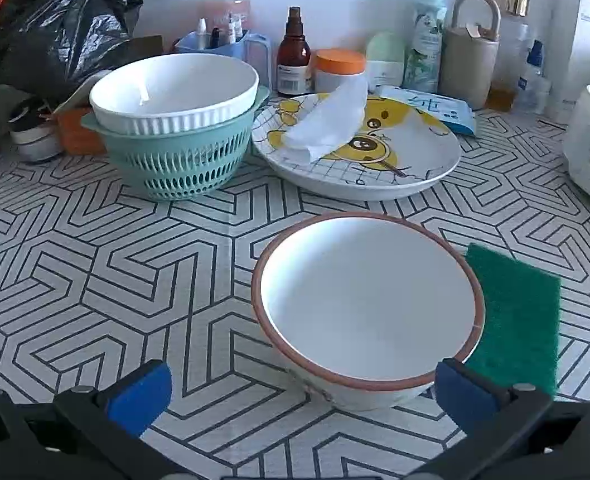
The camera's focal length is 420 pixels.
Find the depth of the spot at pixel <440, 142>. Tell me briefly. The spot at pixel <440, 142> has a depth from the camera of 41.1 centimeters.
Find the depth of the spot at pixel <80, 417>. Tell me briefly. The spot at pixel <80, 417> has a depth from the camera of 7.4 centimeters.
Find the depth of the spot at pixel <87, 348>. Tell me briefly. The spot at pixel <87, 348> has a depth from the camera of 24.5 centimeters.
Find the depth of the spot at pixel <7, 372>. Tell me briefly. The spot at pixel <7, 372> has a depth from the camera of 22.4 centimeters.
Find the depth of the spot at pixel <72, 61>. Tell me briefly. The spot at pixel <72, 61> has a depth from the camera of 36.7 centimeters.
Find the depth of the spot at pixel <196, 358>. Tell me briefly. The spot at pixel <196, 358> has a depth from the camera of 24.4 centimeters.
